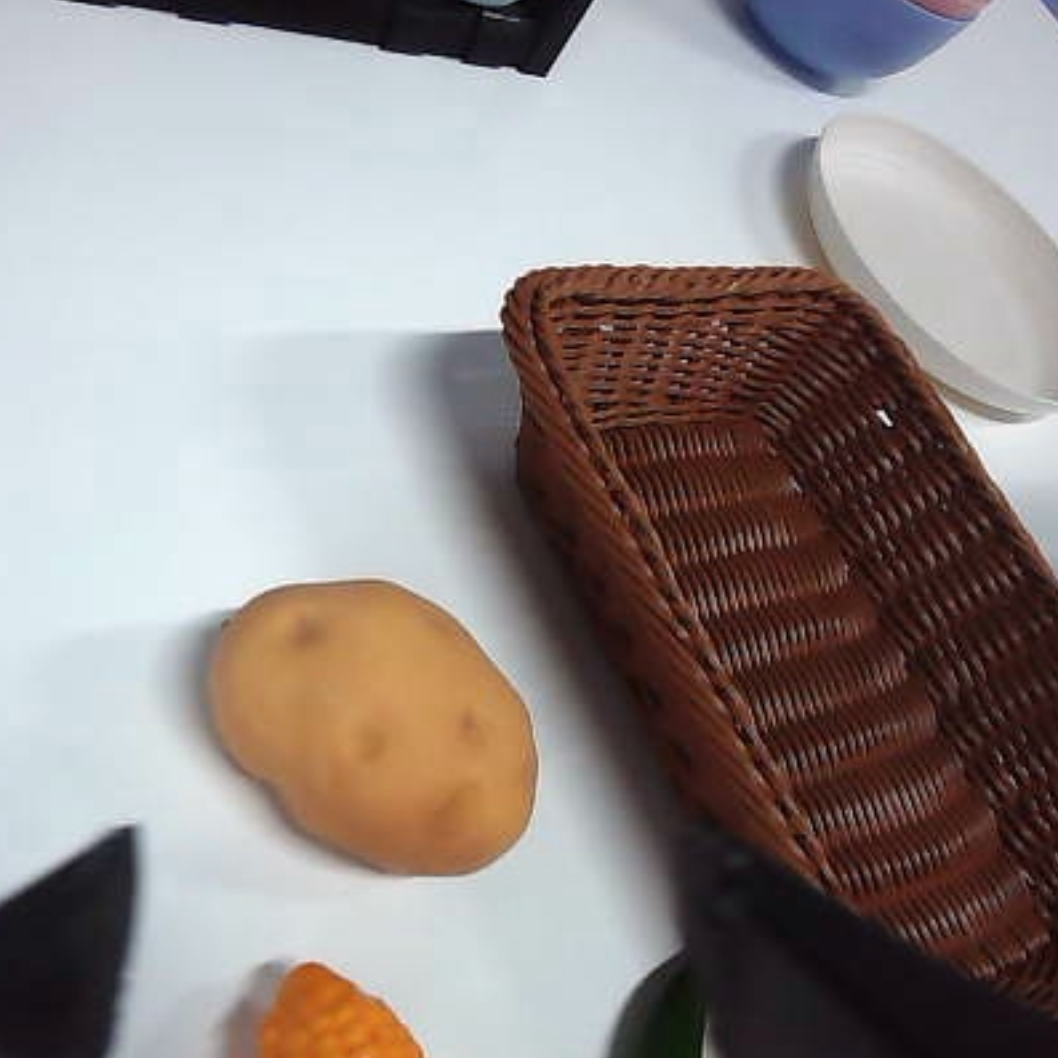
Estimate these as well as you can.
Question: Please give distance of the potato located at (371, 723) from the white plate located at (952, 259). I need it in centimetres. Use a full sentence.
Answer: The vector from the potato located at (371, 723) to the white plate located at (952, 259) has a length of 56.2 cm.

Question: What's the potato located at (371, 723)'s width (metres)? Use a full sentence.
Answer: Measured across, the potato located at (371, 723) comes to 0.091 m.

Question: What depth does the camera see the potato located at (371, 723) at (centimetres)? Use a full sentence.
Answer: The camera is separated from the potato located at (371, 723) by 29.1 cm.

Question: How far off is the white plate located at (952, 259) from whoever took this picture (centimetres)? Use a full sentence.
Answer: Along the camera's viewing axis, the white plate located at (952, 259) is 69.3 cm out.

